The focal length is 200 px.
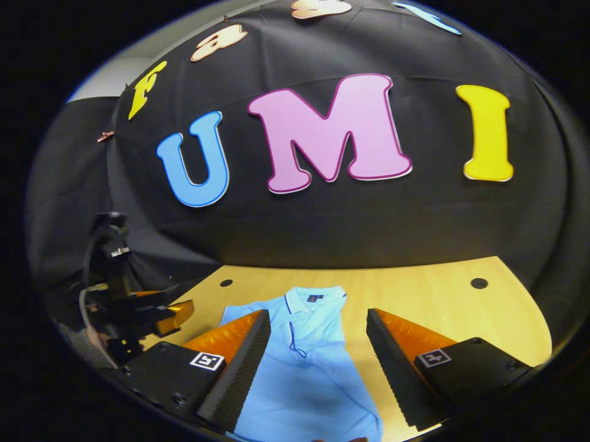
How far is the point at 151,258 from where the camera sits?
73.1cm

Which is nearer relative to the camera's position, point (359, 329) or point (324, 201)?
point (359, 329)

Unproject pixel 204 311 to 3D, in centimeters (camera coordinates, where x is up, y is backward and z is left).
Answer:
(-31.9, -51.9, 29.4)

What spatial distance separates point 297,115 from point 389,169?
0.266 meters

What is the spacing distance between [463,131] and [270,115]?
1.587ft

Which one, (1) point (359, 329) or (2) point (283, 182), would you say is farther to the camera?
(2) point (283, 182)

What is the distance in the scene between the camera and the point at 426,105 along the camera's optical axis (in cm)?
30.1

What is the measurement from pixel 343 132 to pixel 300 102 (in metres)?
0.135

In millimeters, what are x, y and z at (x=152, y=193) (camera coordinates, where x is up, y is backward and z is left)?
(136, -663, 605)

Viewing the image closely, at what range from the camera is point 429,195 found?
1.328 ft

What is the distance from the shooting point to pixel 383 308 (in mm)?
385

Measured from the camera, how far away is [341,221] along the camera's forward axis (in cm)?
52.3

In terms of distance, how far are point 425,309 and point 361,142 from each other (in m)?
0.460

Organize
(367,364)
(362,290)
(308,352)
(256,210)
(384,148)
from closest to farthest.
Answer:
1. (367,364)
2. (308,352)
3. (384,148)
4. (362,290)
5. (256,210)

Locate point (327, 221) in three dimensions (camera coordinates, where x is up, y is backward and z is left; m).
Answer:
(-0.001, -0.535, -0.088)

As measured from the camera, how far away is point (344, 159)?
436 millimetres

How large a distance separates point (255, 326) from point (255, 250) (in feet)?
1.926

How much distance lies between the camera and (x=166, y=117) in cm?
47.5

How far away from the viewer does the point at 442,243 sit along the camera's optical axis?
0.449 meters

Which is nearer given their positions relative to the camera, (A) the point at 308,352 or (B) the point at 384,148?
(A) the point at 308,352

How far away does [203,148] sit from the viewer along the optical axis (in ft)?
1.688

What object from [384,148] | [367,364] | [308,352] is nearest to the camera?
[367,364]

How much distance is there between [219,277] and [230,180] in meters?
0.454
